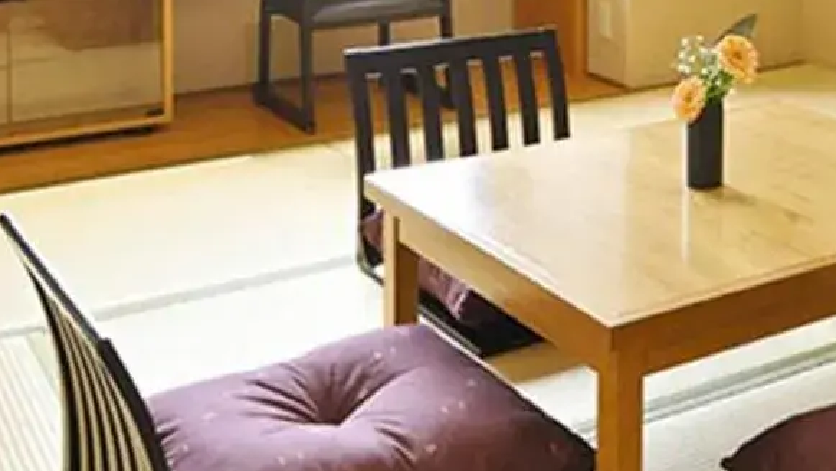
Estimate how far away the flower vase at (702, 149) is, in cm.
275.8
